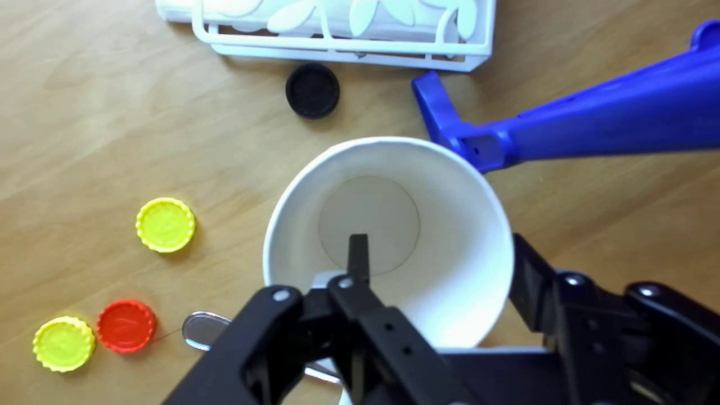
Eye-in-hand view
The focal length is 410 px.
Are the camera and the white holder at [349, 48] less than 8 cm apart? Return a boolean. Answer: False
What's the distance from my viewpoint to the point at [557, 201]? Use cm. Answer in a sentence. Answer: I'd say 26.2 cm.
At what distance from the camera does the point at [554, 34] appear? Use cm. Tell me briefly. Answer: 25.5 cm, roughly.
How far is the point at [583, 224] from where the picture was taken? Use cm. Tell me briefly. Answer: Close to 26.4 cm.
